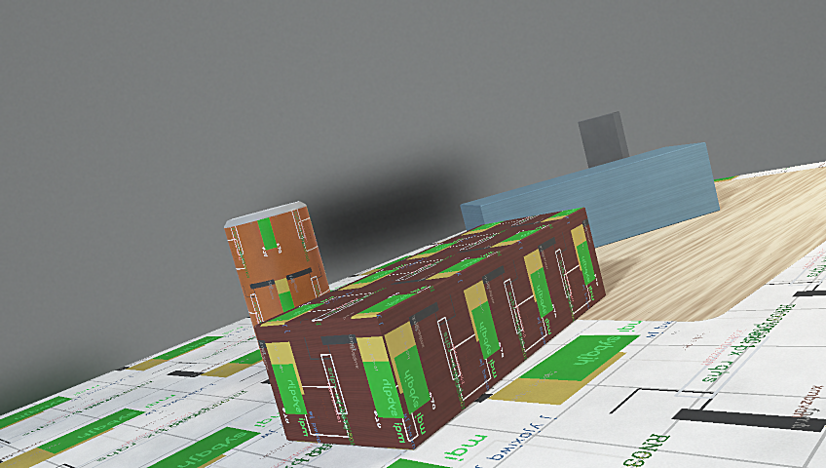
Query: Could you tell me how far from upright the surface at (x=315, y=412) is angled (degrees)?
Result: 0
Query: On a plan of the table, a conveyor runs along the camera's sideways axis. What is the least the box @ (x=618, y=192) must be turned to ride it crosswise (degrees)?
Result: 80
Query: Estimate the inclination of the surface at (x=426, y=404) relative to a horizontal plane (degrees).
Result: 90
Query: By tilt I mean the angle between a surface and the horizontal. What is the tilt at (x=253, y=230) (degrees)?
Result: 90
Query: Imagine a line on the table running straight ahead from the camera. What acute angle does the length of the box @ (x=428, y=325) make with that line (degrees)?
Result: 39
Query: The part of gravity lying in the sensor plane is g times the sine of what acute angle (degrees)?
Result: 84
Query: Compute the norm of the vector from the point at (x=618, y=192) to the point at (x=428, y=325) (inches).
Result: 16.1
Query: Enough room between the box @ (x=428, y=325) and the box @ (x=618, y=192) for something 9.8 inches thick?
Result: no
